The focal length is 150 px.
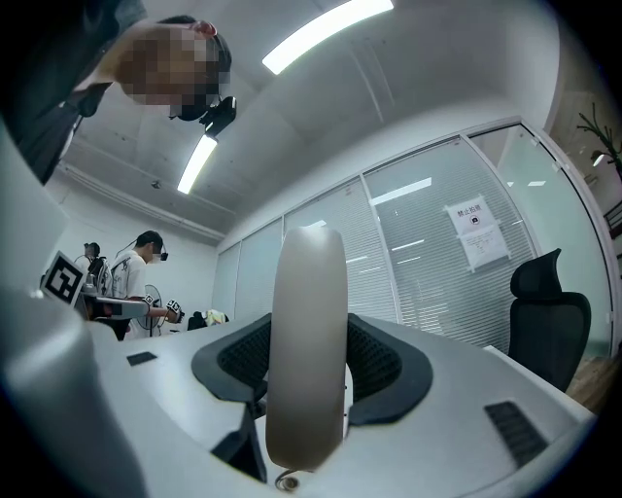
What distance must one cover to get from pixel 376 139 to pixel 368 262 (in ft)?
4.299

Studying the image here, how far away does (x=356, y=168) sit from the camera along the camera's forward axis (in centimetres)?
137.0

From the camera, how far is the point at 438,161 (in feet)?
2.933

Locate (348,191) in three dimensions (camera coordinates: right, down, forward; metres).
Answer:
(0.340, -0.532, 1.364)

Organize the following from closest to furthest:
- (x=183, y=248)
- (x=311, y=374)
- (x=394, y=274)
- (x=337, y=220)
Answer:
(x=311, y=374)
(x=394, y=274)
(x=337, y=220)
(x=183, y=248)

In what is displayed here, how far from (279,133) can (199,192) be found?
7.267 feet

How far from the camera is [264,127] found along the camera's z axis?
1.787 meters

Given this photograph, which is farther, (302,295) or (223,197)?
(223,197)

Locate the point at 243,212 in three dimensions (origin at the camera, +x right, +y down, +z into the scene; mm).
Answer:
(-1345, -640, 2642)

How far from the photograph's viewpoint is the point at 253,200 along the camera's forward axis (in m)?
2.528

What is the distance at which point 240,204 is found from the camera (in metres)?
2.873

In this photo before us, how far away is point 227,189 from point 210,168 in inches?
22.05

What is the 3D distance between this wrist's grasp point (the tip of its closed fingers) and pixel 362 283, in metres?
1.039

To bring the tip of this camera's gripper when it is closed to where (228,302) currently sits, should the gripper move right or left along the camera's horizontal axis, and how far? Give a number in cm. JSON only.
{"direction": "left", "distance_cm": 136.2}

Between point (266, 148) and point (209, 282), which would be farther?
point (209, 282)

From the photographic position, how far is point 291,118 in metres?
1.693

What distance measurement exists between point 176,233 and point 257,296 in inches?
97.49

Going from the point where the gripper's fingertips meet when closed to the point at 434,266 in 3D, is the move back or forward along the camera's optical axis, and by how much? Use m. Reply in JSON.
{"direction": "forward", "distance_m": 0.677}

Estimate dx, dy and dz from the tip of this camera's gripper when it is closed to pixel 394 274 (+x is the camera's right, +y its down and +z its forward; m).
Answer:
(0.561, 0.146, 0.824)

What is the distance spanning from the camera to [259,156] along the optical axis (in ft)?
7.192

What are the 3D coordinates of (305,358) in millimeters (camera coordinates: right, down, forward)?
(-4, 65, 72)

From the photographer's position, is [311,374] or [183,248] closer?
[311,374]

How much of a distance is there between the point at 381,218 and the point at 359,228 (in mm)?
198

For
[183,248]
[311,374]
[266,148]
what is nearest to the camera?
[311,374]

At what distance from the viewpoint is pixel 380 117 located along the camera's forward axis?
1262 millimetres

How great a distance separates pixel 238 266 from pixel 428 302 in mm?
2409

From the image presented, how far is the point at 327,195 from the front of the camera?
1.514m
